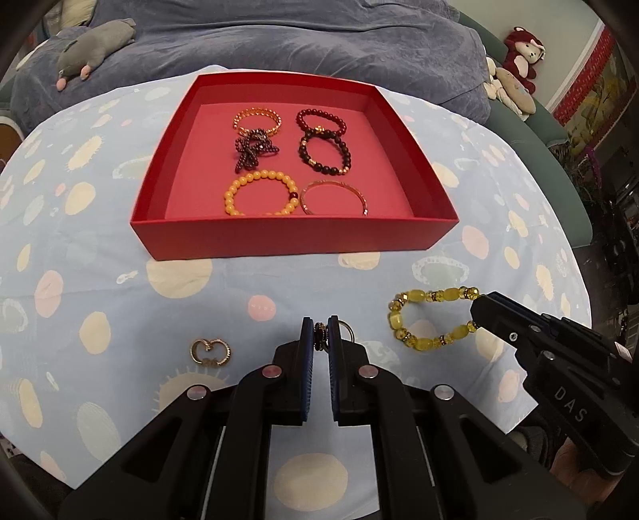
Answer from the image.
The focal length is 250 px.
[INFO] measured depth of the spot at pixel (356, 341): 16.8 centimeters
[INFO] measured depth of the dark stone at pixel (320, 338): 12.5 centimeters
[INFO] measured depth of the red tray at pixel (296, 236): 16.3 centimeters
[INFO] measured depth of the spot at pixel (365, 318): 17.8 centimeters
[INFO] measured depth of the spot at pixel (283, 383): 7.6 centimeters
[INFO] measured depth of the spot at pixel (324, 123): 28.2 centimeters
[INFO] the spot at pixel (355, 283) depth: 18.9 centimeters
